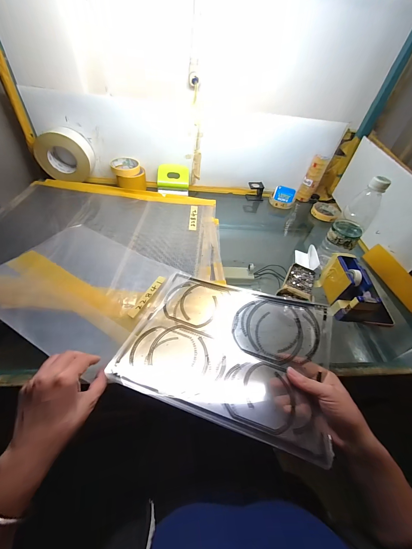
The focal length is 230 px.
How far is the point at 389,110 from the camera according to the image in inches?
31.66

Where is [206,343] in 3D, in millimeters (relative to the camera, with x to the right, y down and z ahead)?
(1, 113, 373)

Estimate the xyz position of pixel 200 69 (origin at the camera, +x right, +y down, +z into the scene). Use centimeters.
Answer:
(-1.7, -64.1, 71.5)

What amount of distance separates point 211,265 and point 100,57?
738 mm

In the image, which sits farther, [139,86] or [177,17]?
[139,86]

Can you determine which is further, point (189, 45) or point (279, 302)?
point (189, 45)

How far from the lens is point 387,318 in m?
0.503

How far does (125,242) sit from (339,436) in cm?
53.7

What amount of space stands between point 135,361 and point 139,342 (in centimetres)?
3.2

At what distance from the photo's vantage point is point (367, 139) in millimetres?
710

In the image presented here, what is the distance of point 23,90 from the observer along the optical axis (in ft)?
1.948

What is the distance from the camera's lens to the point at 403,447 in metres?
0.705

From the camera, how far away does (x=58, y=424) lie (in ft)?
0.800

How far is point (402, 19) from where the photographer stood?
554mm

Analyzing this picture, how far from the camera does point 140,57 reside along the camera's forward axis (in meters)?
0.709

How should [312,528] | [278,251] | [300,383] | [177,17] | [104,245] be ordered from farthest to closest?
[278,251]
[177,17]
[104,245]
[300,383]
[312,528]

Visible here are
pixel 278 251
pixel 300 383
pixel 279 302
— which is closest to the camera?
pixel 300 383

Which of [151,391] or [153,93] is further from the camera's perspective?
[153,93]

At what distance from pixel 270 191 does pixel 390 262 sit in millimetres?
434

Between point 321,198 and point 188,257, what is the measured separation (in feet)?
2.197

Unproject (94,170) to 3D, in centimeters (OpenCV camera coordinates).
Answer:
(-36.0, -33.5, 73.9)

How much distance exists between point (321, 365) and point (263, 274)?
0.454 metres

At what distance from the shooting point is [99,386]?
0.311 meters
